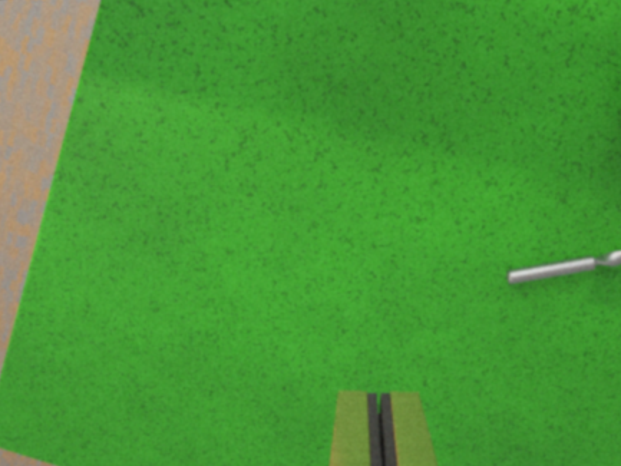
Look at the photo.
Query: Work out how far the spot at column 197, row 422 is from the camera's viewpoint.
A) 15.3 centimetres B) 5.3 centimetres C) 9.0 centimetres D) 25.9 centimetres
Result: D) 25.9 centimetres
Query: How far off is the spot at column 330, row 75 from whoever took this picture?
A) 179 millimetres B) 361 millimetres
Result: A) 179 millimetres
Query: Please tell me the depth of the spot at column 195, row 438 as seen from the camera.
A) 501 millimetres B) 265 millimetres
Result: B) 265 millimetres
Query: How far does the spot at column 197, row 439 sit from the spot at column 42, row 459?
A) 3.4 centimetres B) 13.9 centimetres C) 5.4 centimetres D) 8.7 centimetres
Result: D) 8.7 centimetres
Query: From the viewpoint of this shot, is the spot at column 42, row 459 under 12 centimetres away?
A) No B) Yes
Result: A) No
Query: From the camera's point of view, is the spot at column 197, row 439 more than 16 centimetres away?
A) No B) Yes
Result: B) Yes
